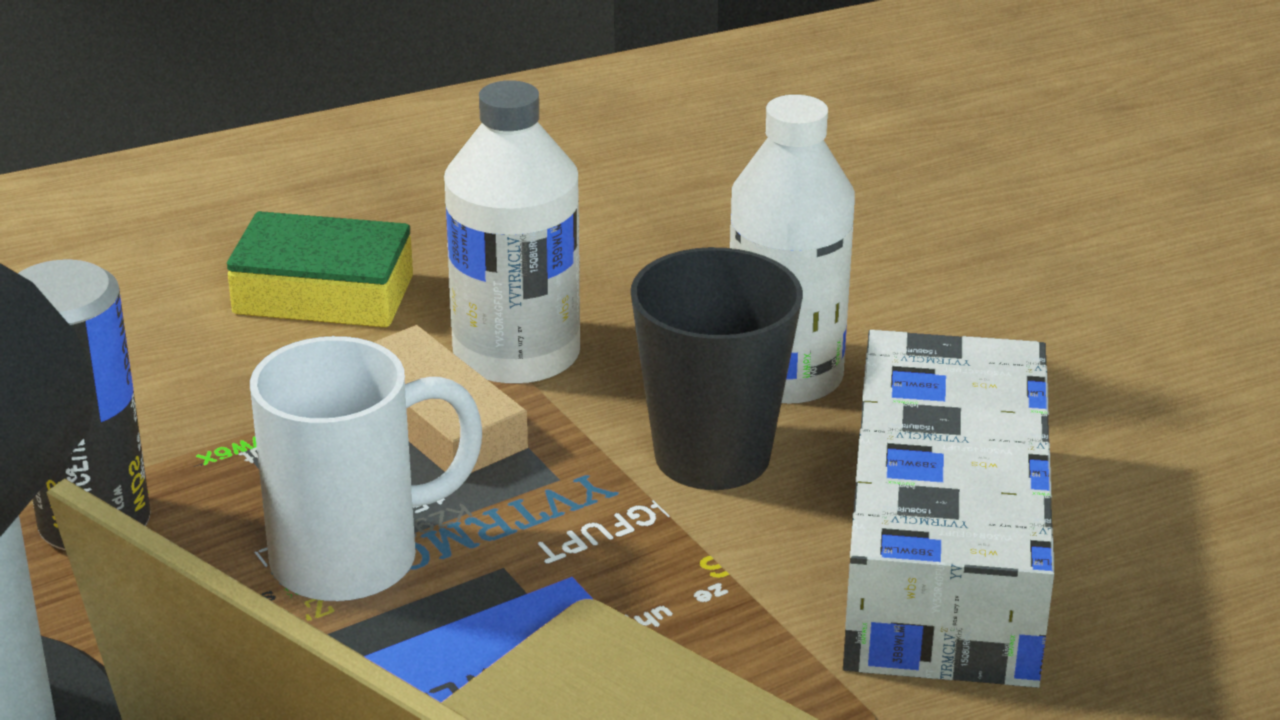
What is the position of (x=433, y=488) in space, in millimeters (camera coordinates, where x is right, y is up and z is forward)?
(-97, -60, 1092)

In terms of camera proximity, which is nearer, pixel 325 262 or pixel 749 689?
pixel 749 689

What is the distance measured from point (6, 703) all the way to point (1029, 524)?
1.422 ft

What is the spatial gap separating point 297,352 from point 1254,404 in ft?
1.624

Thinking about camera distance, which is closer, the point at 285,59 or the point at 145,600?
the point at 145,600

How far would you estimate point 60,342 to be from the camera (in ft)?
2.867

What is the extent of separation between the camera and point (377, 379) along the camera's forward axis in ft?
3.511

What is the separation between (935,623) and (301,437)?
0.942 feet

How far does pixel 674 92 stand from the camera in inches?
58.85

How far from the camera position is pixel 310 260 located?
4.118ft

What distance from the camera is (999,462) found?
41.40 inches

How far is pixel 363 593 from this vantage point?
106.8 cm

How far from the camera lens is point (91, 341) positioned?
1031 mm

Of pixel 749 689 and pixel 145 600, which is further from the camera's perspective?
pixel 749 689

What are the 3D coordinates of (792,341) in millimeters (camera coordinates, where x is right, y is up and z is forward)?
(73, 9, 1112)

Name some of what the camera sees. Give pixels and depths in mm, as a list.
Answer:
- box [951, 511]: 1021 mm
- mug [345, 464]: 1026 mm

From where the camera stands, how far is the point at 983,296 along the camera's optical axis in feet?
4.237

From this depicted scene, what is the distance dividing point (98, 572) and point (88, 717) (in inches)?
7.72
